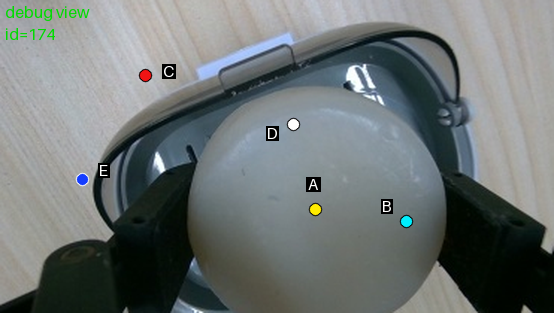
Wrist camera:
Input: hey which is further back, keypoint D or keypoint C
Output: keypoint C
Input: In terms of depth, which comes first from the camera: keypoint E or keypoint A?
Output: keypoint A
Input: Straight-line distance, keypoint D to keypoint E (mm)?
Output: about 123 mm
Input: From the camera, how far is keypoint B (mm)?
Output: about 75 mm
